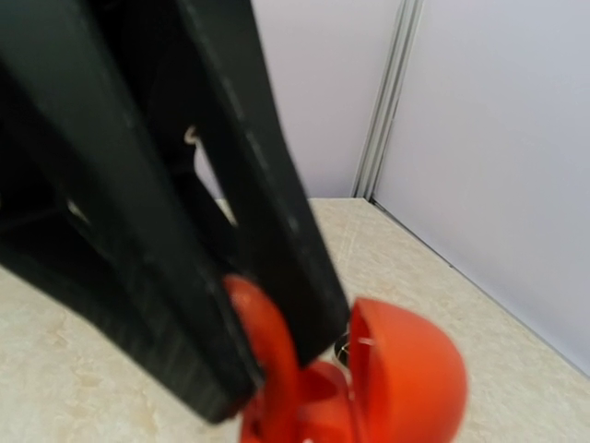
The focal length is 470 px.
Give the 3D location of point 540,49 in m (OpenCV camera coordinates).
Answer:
(0.370, -0.254, 0.623)

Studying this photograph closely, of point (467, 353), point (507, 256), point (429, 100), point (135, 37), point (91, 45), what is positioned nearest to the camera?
point (91, 45)

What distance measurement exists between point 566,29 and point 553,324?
0.423 metres

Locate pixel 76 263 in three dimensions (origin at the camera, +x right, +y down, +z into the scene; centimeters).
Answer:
(-3.9, 0.8, 8.1)

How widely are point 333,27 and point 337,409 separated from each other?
0.827m

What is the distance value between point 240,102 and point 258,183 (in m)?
0.013

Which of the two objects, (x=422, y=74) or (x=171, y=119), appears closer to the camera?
(x=171, y=119)

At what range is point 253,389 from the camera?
0.197 ft

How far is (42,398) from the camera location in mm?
365

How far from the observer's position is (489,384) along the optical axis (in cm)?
49.7

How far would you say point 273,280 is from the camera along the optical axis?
7.6 cm

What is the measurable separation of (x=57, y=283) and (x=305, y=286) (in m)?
0.045

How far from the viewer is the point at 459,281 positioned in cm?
71.2

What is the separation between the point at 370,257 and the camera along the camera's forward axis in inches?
28.71

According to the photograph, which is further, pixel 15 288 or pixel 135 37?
pixel 15 288

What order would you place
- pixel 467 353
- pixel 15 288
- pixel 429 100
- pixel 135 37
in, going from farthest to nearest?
pixel 429 100 > pixel 467 353 > pixel 15 288 > pixel 135 37

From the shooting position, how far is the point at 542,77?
24.56 inches

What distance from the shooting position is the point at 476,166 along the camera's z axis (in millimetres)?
748

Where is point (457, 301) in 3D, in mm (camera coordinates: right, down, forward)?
(242, 115, 654)

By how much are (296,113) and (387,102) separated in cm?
19.6

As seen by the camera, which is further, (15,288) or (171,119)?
(15,288)

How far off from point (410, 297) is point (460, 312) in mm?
74

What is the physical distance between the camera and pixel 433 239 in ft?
2.770
